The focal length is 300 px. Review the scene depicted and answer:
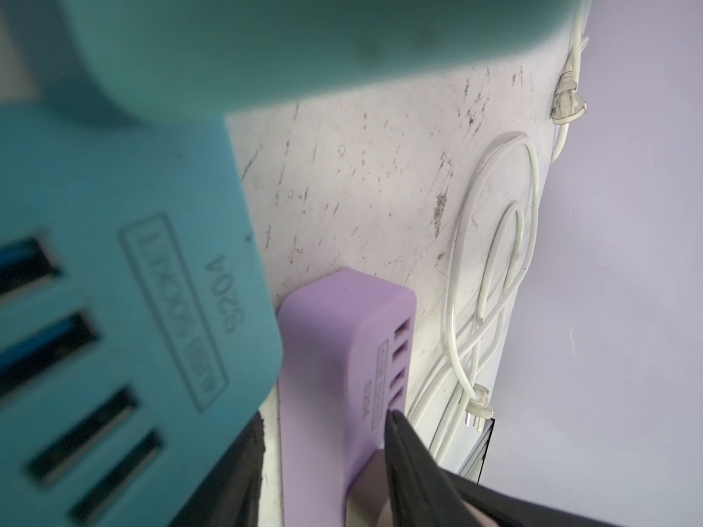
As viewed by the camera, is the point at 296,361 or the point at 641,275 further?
the point at 641,275

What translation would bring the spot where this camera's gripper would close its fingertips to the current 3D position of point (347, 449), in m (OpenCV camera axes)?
(0.006, 0.008, 0.006)

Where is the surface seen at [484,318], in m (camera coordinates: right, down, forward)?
(0.145, 0.056, 0.339)

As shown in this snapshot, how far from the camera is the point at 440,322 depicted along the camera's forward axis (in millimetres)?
245

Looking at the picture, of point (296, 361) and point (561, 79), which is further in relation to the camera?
point (561, 79)

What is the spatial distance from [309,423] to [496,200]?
0.851 feet

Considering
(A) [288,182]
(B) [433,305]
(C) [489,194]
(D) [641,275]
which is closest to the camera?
(A) [288,182]

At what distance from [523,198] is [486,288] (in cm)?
13.6

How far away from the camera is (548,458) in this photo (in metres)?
0.546

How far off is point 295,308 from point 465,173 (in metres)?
0.169

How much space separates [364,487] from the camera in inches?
4.14

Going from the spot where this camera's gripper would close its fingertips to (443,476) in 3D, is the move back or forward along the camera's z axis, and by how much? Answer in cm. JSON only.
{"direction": "back", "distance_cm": 2.5}

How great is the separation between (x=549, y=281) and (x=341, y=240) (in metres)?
0.515

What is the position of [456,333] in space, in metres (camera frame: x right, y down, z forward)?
(0.097, 0.061, 0.288)

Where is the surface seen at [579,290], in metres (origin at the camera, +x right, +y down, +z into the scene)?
(0.359, 0.039, 0.499)

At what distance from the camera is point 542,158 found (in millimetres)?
413

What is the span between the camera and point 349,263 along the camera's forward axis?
5.33 inches

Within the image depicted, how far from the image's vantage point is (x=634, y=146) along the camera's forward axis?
453mm

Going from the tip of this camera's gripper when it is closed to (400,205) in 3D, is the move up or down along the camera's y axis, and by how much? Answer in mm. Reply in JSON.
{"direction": "up", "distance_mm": 78}

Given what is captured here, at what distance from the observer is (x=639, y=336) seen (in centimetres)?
46.8

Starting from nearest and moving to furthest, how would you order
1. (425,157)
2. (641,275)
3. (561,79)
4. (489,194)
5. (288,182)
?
(288,182)
(425,157)
(489,194)
(561,79)
(641,275)

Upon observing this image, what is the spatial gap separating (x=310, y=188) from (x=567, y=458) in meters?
0.655

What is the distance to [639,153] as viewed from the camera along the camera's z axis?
0.450 m

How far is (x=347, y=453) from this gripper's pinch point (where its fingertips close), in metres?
0.013

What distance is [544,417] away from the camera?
21.36 inches

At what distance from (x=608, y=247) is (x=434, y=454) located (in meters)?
0.401

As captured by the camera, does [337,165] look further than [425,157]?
No
